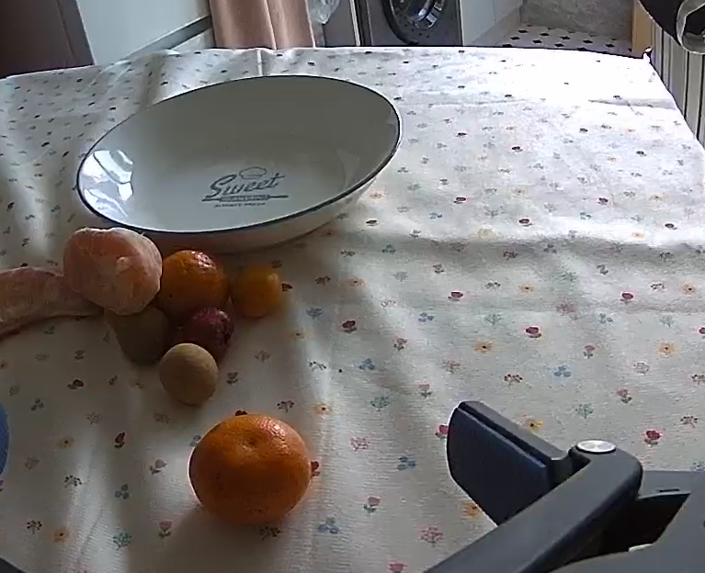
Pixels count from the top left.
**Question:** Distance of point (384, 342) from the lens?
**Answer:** 324 millimeters

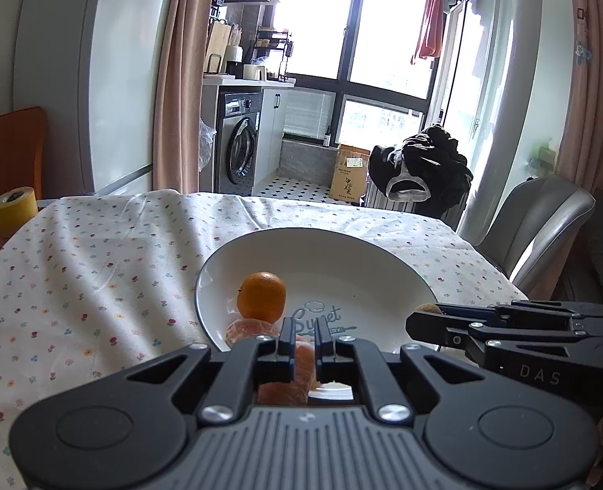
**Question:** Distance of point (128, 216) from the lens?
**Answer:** 378 millimeters

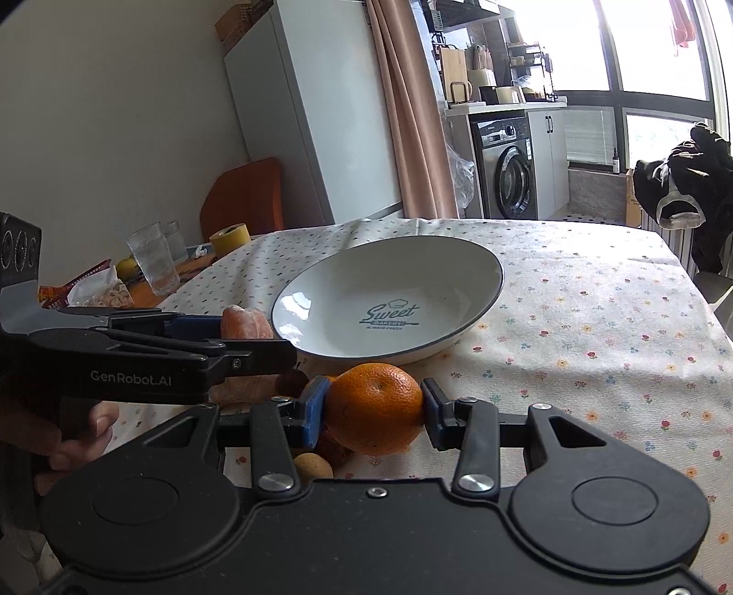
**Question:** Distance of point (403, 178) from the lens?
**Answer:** 1247 millimeters

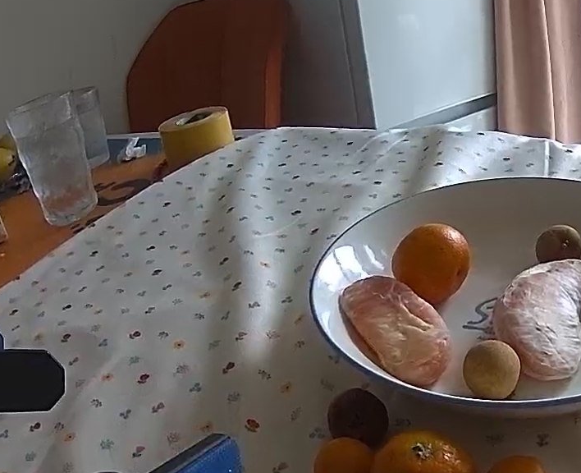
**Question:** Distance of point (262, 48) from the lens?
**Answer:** 1190 millimeters

